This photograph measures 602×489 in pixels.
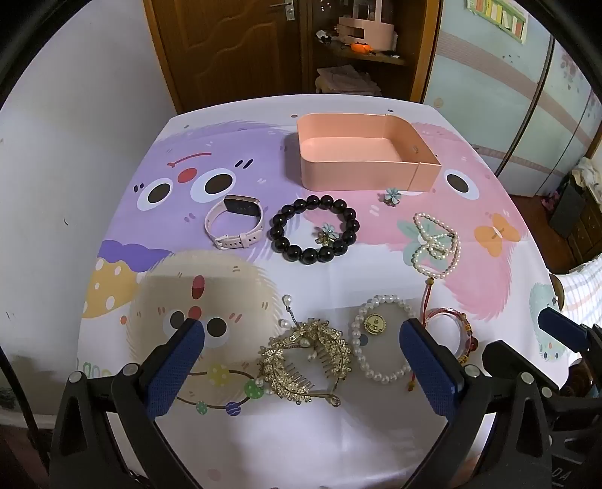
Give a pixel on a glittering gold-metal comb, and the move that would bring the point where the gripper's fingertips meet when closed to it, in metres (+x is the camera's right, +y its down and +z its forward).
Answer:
(307, 357), offset (0.007, 0.050, 0.050)

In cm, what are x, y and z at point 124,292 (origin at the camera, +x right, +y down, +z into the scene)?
(-20.6, 4.4, 21.4)

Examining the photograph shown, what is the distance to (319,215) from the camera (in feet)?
0.85

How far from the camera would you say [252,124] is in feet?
1.23

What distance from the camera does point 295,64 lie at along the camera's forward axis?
3.462ft

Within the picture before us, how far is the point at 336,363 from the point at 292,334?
0.04 metres

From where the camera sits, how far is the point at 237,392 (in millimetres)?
165

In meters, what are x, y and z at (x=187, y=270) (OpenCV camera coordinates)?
(-0.119, 0.016, 0.227)

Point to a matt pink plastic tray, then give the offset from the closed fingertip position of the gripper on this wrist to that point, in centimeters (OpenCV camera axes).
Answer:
(361,171), offset (7.2, -13.2, 12.1)

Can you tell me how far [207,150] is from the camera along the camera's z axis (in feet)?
1.12

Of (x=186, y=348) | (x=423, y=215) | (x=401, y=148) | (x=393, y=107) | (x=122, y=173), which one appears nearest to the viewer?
(x=186, y=348)

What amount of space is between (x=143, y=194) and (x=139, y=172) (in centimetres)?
8.0

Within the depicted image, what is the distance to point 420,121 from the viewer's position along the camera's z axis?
0.39 m

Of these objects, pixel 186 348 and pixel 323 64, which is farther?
pixel 323 64

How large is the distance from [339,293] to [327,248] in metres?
0.04

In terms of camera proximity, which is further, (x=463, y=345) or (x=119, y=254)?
(x=119, y=254)

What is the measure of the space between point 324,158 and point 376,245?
0.511 ft

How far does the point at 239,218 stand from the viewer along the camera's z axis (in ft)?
0.85

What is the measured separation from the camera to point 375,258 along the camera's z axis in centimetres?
22.8
